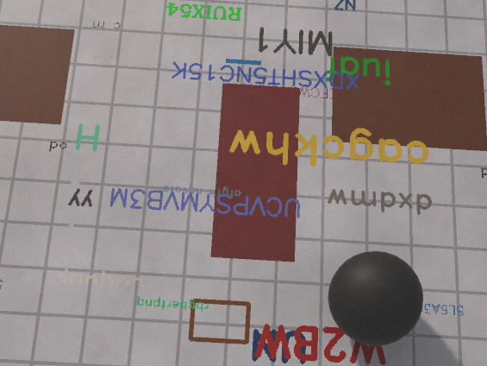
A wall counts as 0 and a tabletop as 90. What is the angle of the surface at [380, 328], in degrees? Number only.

40

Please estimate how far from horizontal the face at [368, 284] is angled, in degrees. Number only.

21

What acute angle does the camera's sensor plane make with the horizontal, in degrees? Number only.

21

